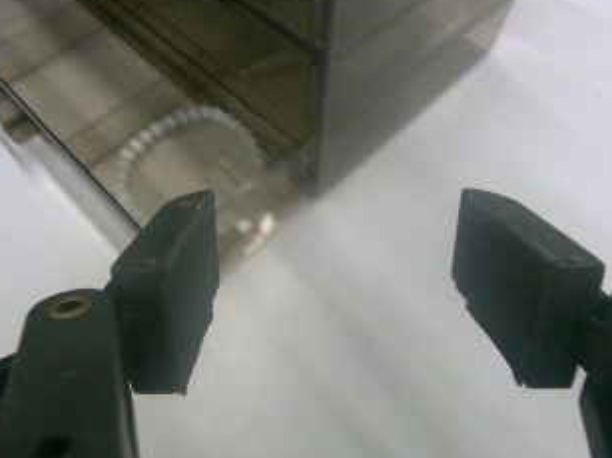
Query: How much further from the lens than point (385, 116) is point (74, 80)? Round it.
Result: Around 3 cm, I think.
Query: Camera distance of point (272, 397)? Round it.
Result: That's 14 cm.
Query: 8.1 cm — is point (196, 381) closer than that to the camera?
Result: No.
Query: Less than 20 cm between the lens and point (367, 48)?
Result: Yes.
